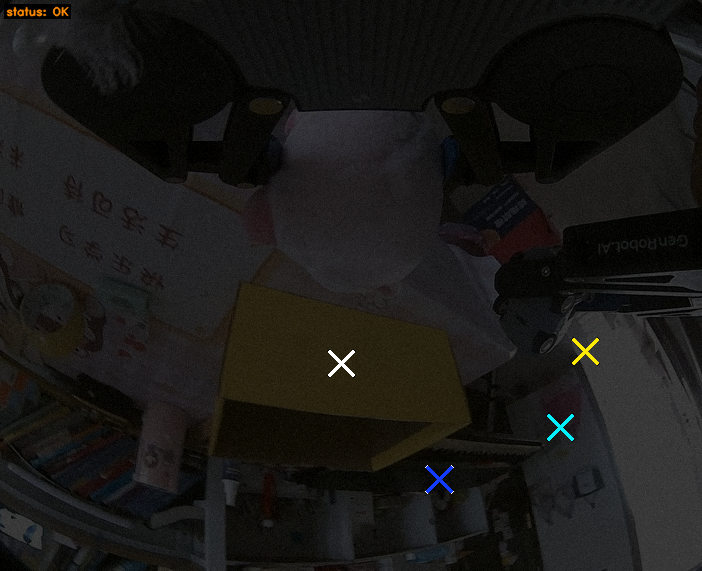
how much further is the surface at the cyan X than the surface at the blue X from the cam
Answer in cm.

Approx. 106.9 cm

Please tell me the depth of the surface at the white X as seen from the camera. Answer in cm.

Approx. 27.7 cm

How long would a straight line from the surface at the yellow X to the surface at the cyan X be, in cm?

Approx. 62.8 cm

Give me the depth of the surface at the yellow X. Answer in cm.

Approx. 213.0 cm

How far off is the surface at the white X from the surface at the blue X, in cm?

Approx. 88.7 cm

